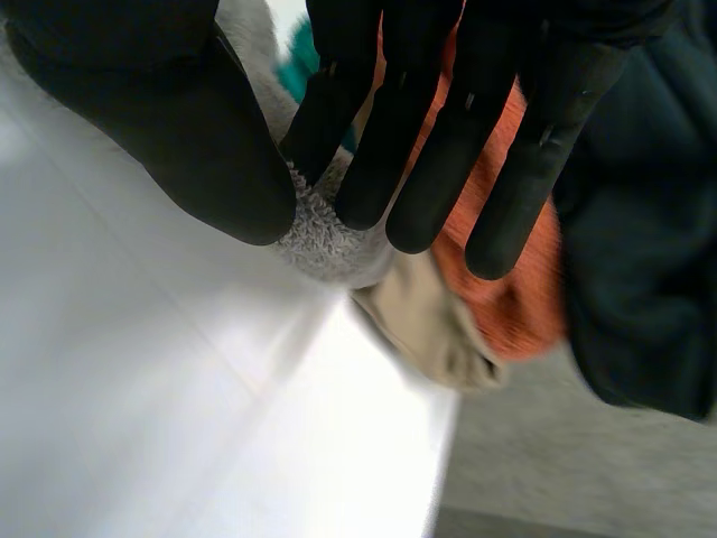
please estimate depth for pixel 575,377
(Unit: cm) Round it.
about 78 centimetres
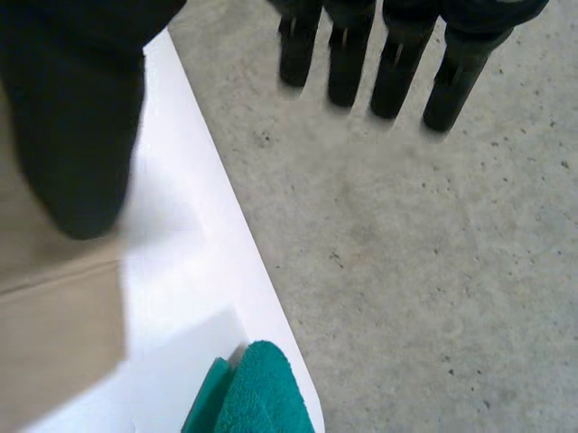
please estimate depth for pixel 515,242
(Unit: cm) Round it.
about 50 centimetres
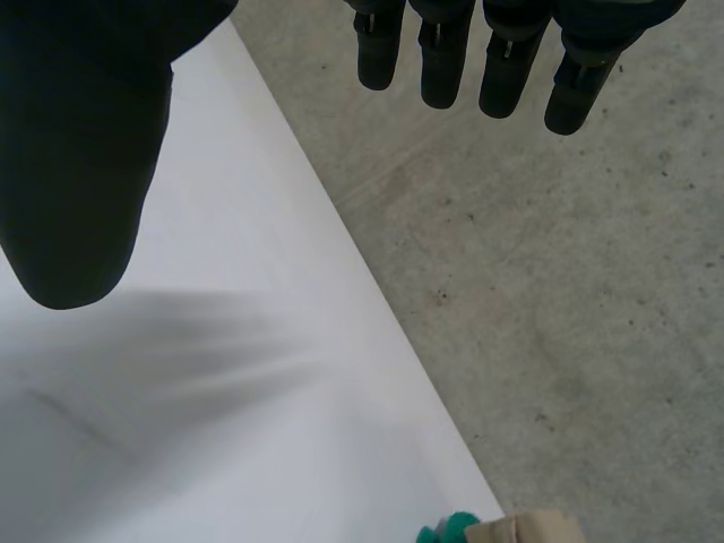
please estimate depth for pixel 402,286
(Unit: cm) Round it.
about 66 centimetres
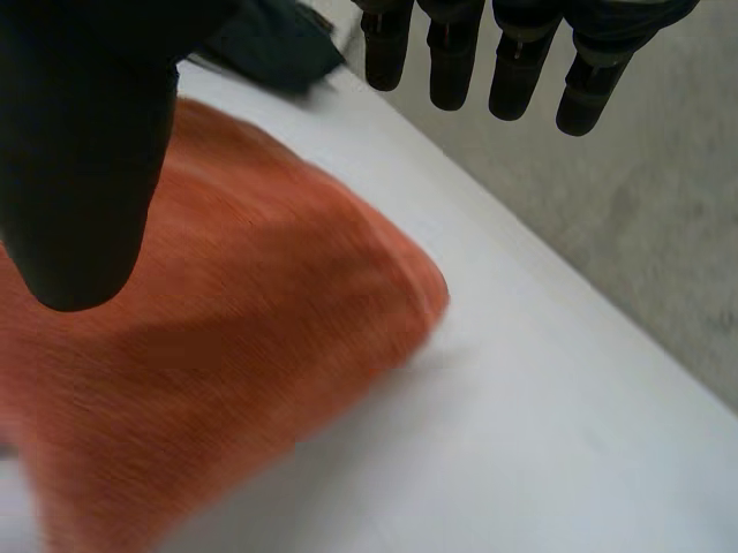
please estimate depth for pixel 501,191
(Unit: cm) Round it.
about 71 centimetres
